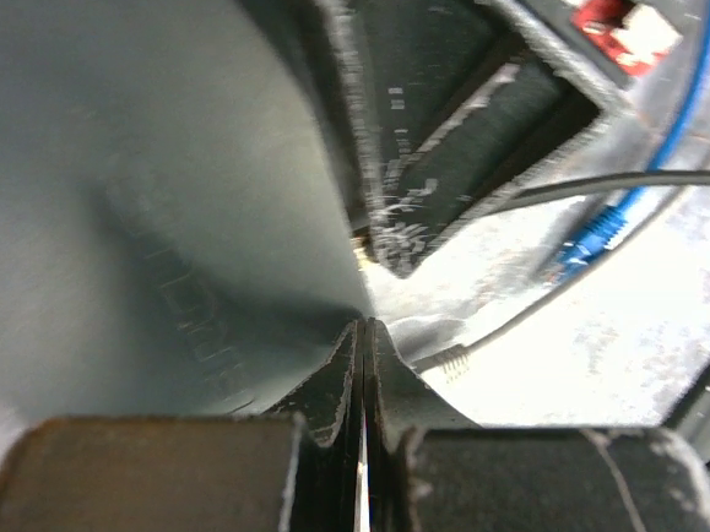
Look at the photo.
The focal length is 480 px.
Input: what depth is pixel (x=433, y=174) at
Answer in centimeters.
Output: 12.9 cm
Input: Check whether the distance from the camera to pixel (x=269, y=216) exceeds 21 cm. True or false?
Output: false
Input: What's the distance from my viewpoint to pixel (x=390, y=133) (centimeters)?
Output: 12.4 cm
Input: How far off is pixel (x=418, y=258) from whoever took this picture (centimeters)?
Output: 14.8 cm
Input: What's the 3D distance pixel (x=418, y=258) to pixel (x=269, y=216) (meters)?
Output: 0.047 m
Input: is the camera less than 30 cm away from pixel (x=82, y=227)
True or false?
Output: true
